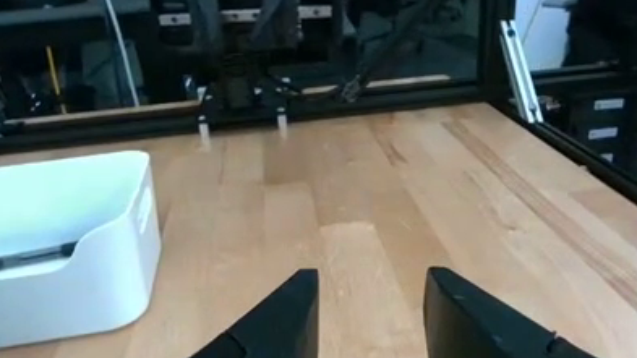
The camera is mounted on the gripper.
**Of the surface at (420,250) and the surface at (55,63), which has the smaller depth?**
The surface at (420,250)

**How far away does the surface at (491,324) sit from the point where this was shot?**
0.077 m

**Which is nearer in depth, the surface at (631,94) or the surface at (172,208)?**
The surface at (172,208)

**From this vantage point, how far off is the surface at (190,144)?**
0.696 m

